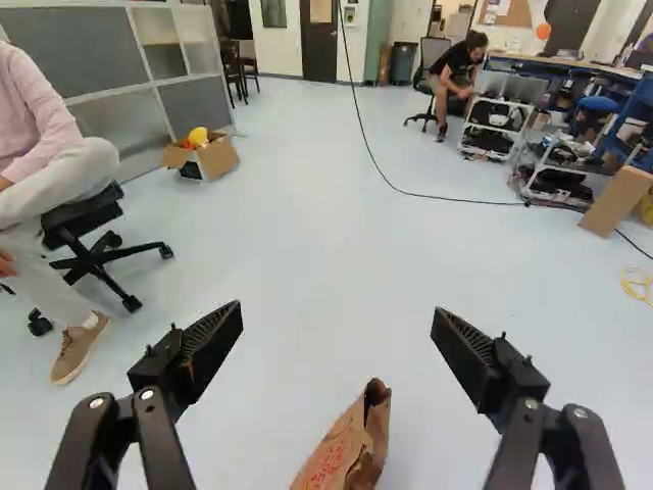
Q: From where the camera sits, does the spot at (x=373, y=321) lie nearer than the spot at (x=591, y=85)?
A: yes
Q: Is the spot at (x=320, y=166) nearer the camera than the spot at (x=147, y=276), or is it the reverse? Use a full sentence.
A: In the depth comparison of the spot at (x=320, y=166) and the spot at (x=147, y=276), the closer one is the spot at (x=147, y=276).
Q: Which object, the spot at (x=321, y=262) or the spot at (x=404, y=157), has more distance to the camera? Use a full sentence.
A: Looking at the spot at (x=321, y=262) and the spot at (x=404, y=157), the one further back is the spot at (x=404, y=157).
Q: Distance of the spot at (x=350, y=246) from the lens? Give it in meters. Roughly is fine. Tell me briefly.
A: The spot at (x=350, y=246) is at a depth of 1.5 m.
Q: Could you work out the distance between the spot at (x=373, y=321) and the spot at (x=404, y=157)? Give it in meters. Roughly is fine. Use a full sentence.
A: In the real scene, the spot at (x=373, y=321) and the spot at (x=404, y=157) are separated by 2.0 m, point to point.
Q: I want to know how far the spot at (x=321, y=262) is from the spot at (x=147, y=276). Give it in meters. Roughly is fine. Use a full sentence.
A: The segment joining the spot at (x=321, y=262) and the spot at (x=147, y=276) has a length of 0.9 m.
